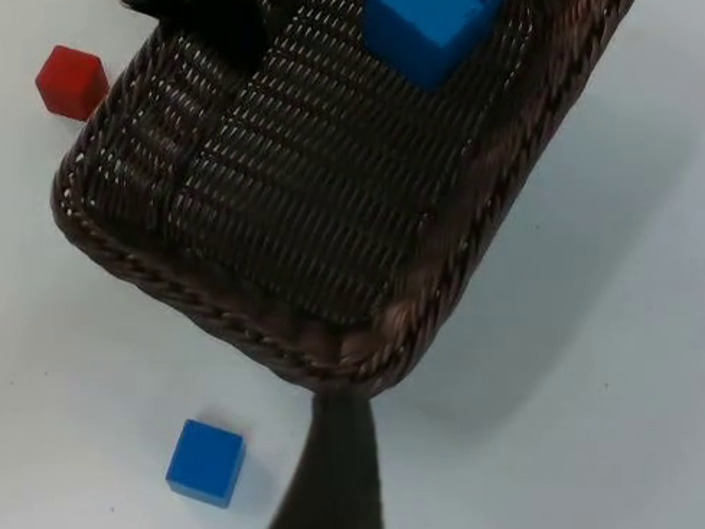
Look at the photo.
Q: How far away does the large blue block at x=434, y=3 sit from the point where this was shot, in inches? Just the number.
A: 18.3
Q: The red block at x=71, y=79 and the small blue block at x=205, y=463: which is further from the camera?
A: red block
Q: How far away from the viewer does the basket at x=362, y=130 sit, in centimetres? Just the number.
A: 49.4
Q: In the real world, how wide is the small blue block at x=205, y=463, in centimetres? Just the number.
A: 3.2
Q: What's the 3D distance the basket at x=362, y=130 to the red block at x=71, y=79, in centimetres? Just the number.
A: 16.7
